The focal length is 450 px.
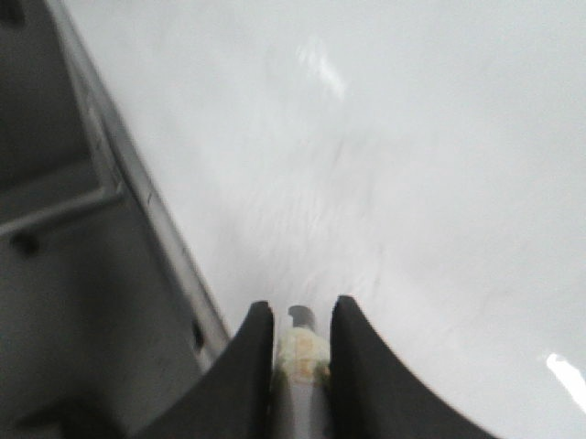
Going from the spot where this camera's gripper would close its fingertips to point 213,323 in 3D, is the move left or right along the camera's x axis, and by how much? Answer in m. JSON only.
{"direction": "left", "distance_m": 0.067}

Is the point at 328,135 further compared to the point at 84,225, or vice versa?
the point at 84,225

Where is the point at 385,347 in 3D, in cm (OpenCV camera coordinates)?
(1.7, 2.6, 8.6)

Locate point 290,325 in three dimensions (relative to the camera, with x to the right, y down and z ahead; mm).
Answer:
(-2, 31, 121)

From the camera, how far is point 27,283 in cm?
131.0

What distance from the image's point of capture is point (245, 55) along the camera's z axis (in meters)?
0.368

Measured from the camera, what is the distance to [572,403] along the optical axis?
0.769 feet

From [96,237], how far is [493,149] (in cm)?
136.1

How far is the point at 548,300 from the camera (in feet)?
0.802

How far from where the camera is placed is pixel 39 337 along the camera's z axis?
1.241 metres

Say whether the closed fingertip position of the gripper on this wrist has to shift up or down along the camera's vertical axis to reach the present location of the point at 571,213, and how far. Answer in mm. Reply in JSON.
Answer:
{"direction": "up", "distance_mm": 30}

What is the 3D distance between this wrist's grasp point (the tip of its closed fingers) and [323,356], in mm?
30

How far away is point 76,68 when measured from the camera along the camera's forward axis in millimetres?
481

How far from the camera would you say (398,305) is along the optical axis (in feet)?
0.936

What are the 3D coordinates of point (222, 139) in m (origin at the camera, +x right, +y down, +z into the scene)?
(-0.062, -0.059, 0.374)

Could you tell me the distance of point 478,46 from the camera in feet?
0.897

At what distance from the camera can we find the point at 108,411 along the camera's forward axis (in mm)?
1157

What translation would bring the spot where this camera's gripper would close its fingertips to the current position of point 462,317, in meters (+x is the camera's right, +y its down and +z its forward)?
(0.097, 0.032, 0.148)

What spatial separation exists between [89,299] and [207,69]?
3.698ft

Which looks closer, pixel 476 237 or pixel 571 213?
pixel 571 213

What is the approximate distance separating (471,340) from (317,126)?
0.574 ft

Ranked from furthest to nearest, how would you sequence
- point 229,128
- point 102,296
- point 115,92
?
point 102,296 → point 115,92 → point 229,128

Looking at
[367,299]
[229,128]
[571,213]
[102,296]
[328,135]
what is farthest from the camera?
[102,296]

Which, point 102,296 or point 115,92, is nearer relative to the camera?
point 115,92

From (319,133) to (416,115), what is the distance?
0.071m

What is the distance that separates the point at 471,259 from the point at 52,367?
1.266 metres

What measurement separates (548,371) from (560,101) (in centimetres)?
14.7
